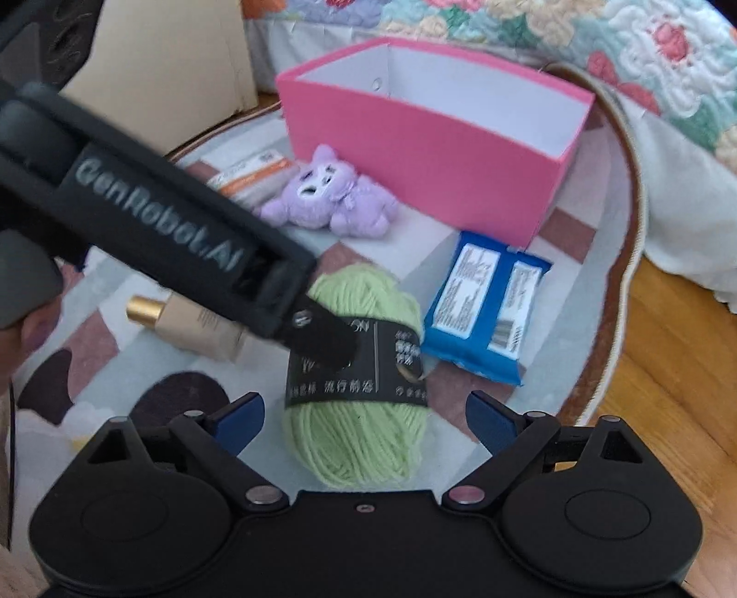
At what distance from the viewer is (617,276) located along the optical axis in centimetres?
27.8

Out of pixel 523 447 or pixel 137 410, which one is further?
pixel 137 410

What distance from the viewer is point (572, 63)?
0.264m

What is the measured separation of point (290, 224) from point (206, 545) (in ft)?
0.967

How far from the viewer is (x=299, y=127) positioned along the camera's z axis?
0.323 metres

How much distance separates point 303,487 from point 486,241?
0.785 feet

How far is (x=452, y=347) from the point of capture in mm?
222

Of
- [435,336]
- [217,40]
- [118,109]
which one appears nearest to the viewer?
[435,336]

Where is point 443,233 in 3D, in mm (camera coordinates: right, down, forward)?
(72, -77, 302)

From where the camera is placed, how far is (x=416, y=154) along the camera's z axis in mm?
264

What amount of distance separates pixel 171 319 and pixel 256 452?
0.365 ft

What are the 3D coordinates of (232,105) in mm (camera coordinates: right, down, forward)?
(-212, -343, 444)

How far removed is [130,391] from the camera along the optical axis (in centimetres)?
22.0

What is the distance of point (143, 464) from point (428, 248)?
0.271 meters

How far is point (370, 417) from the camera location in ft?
0.485

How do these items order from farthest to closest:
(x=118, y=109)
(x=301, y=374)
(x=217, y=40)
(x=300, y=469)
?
(x=217, y=40) → (x=118, y=109) → (x=300, y=469) → (x=301, y=374)

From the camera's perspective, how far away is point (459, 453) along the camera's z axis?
20.2cm

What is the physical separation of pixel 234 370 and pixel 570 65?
48.4cm

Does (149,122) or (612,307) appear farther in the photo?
(149,122)

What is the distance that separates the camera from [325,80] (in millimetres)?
327

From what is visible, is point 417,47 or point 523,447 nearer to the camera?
point 523,447

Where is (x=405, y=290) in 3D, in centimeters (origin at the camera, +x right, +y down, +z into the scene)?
(3.2, -2.2, 26.9)

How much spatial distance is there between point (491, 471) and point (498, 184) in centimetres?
23.2
